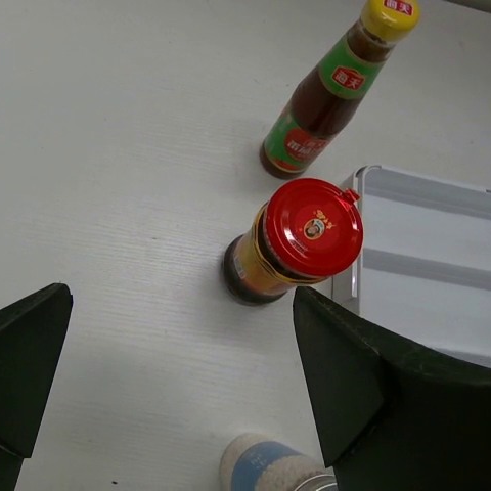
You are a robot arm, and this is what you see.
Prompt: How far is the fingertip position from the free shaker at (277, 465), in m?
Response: 0.159 metres

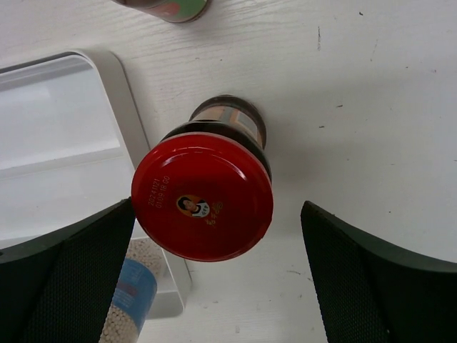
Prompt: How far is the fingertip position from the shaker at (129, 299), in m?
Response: 0.140 metres

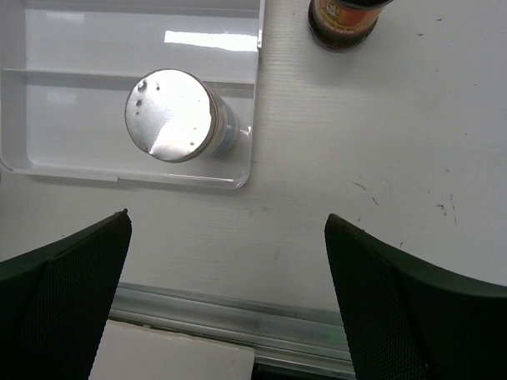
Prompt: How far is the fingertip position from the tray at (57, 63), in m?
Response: 0.326 metres

